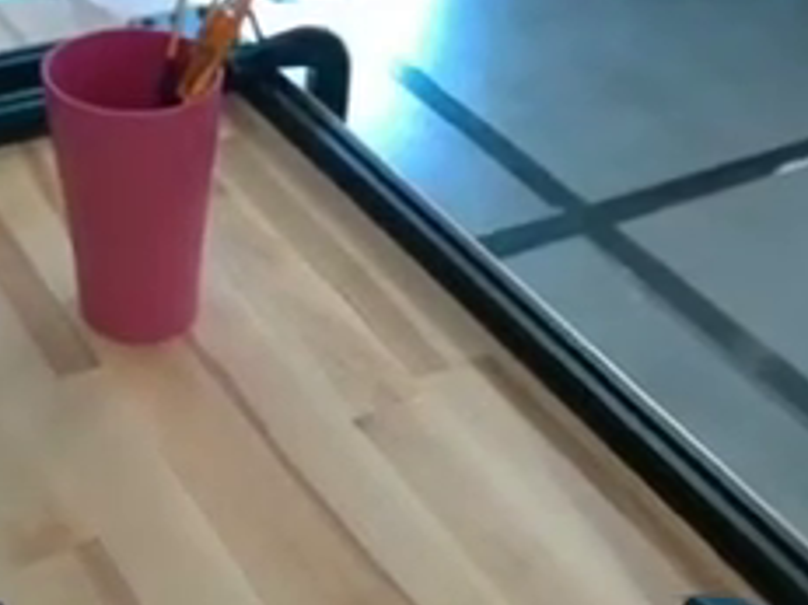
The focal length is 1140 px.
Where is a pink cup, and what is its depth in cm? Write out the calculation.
Location: (134, 145)
Endpoints: (131, 29), (131, 340)
Span in pixels = 340 - 29 = 311 px
Real span ≈ 14.0 cm
Depth = focal length × real span / span in pixels = 1140 × 14.0 / 311 = 51.3 cm
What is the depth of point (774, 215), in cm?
216.1
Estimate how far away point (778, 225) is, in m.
2.143
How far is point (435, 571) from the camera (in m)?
0.469
